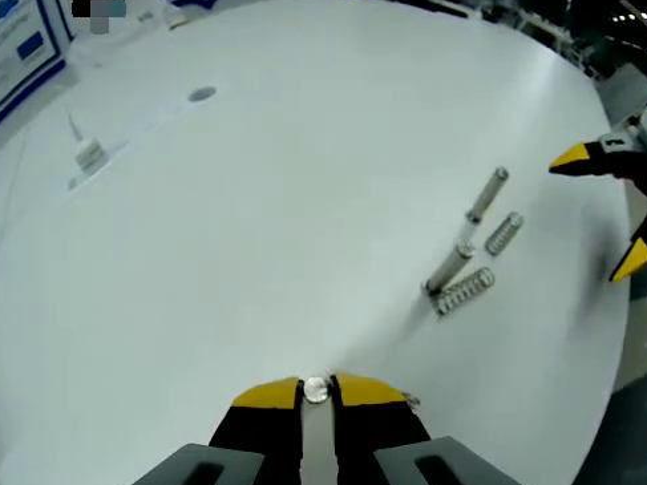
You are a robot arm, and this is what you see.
Please report how much more distance separates the camera from pixel (393, 19) than from pixel (137, 285). No need to be exact. Answer: Around 15 inches deeper.
Please report how much more distance separates the camera from pixel (498, 49) than from pixel (359, 261). No need to be exact. Answer: Around 13 inches deeper.
Please report how much more distance separates the camera from pixel (112, 188) than from pixel (544, 298). No need to be exact. Answer: Around 2 inches deeper.
Find the distance between pixel (498, 49) and pixel (112, 188). No need to be exact. Answer: It's about 37 inches.
Depth estimate for pixel (145, 292), please. No need to be exact. Answer: Approximately 7 inches.
